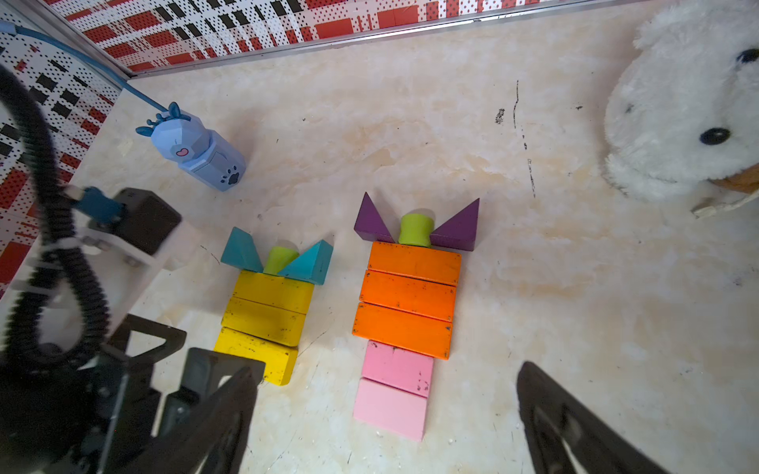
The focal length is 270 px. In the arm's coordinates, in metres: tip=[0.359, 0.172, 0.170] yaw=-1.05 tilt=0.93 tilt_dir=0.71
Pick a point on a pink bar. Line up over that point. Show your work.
Pink bar: pixel (396, 367)
Spot straight below the gripper: (423, 376)
Offset right in the image ≈ -0.022 m
Offset up in the image ≈ 0.006 m
Image right, in the arm's axes = (cos(yaw), sin(yaw)) = (cos(-1.05), sin(-1.05)) = (0.498, -0.867)
Image up, in the arm's axes = (-sin(yaw), cos(yaw)) = (0.867, 0.498)
Move = offset right × image right + offset up × image up = -0.022 × (0.498, -0.867) + 0.006 × (0.867, 0.498) = (-0.006, 0.022) m
Target = tip + move = (0.359, 0.172) + (-0.006, 0.022) = (0.353, 0.194) m
Distance to move = √((-0.006)² + 0.022²) = 0.023 m
Already lined up (within 0.02 m)? 0.023 ≥ 0.02, so no
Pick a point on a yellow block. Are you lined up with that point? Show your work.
Yellow block: pixel (235, 343)
Spot straight below the gripper: (423, 376)
Offset right in the image ≈ -0.192 m
Offset up in the image ≈ 0.026 m
Image right, in the arm's axes = (cos(yaw), sin(yaw)) = (cos(-1.05), sin(-1.05)) = (0.498, -0.867)
Image up, in the arm's axes = (-sin(yaw), cos(yaw)) = (0.867, 0.498)
Move = offset right × image right + offset up × image up = -0.192 × (0.498, -0.867) + 0.026 × (0.867, 0.498) = (-0.073, 0.179) m
Target = tip + move = (0.359, 0.172) + (-0.073, 0.179) = (0.286, 0.351) m
Distance to move = √((-0.073)² + 0.179²) = 0.193 m
Lined up (within 0.02 m)? 0.193 ≥ 0.02, so no
